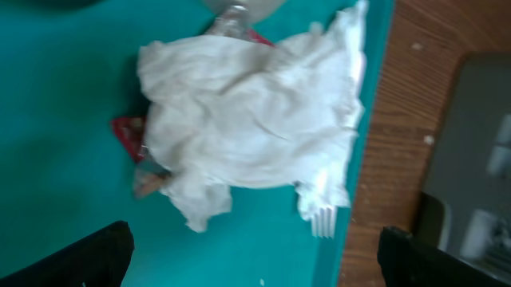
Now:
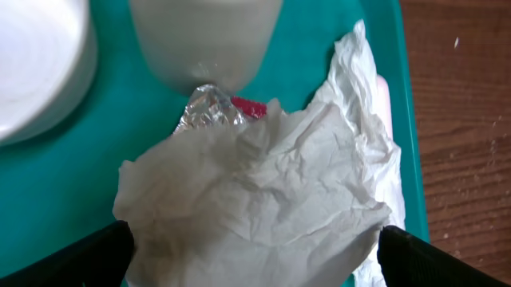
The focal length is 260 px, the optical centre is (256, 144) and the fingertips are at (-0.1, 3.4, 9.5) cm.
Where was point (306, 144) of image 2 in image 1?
[321, 65]
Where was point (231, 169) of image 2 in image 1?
[257, 70]
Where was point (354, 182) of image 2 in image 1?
[340, 109]
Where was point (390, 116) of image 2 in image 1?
[362, 82]
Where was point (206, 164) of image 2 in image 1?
[232, 64]
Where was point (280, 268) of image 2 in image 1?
[273, 151]
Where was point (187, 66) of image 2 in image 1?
out of view
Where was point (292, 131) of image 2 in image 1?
[314, 52]
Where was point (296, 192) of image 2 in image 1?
[304, 97]
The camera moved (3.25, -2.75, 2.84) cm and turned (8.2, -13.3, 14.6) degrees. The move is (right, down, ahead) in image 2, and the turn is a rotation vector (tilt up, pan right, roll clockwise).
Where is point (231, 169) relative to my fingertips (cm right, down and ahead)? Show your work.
In image 1: (257, 70)
Lens distortion: small
Without the rotation = (257, 70) rotated by (-8.2, 13.3, -14.6) degrees = (303, 102)
Shift in x = 303 − 231 = 72 px
Pixels from centre = 303 − 256 = 47 px
Depth = (focal length × move right − pixels from centre × move ahead) / shift = (260 × 3.25 − 47 × 2.84) / 72 = (845 − 133.48) / 72 = 711.52 / 72 = 9.9 cm
Right of the camera = (x − centre x) × depth / focal length = (231 − 256) × 9.9 / 260 = -1.0 cm
Down from the camera = (y − centre y) × depth / focal length = (169 − 144) × 9.9 / 260 = 1.0 cm
Offset = (right, down, depth) − fingertips = (-1.0, 1.0, 9.9) − (-0.1, 3.4, 9.5) = (-0.9, -2.4, 0.4) cm
Between the fingers? no
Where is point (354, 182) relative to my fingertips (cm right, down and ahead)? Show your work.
In image 1: (340, 109)
Lens distortion: small
Without the rotation = (340, 109) rotated by (-8.2, 13.3, -14.6) degrees = (403, 115)
Shift in y = 115 − 182 = -67 px
Pixels from centre = 115 − 144 = -29 px
Depth = (focal length × move down − pixels from centre × move ahead) / shift = (260 × (-2.75) − (-29) × 2.84) / (-67) = (-715 − (-82.36)) / (-67) = -632.64 / (-67) = 9.4 cm
Right of the camera = (x − centre x) × depth / focal length = (354 − 256) × 9.4 / 260 = 3.5 cm
Down from the camera = (y − centre y) × depth / focal length = (182 − 144) × 9.4 / 260 = 1.4 cm
Offset = (right, down, depth) − fingertips = (3.5, 1.4, 9.4) − (-0.1, 3.4, 9.5) = (3.6, -2.0, -0.1) cm
Between the fingers? no
